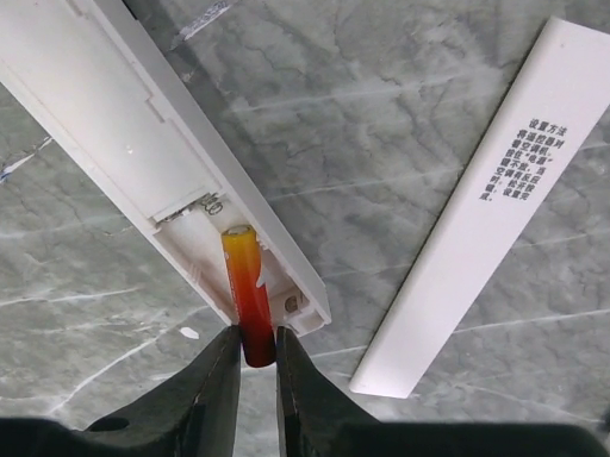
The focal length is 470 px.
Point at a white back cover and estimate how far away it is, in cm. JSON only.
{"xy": [491, 201], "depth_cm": 14.6}
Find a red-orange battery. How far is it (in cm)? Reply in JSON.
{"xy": [247, 301], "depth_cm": 13.3}
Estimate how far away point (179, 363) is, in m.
0.194
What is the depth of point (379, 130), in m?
0.136
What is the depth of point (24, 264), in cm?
16.0
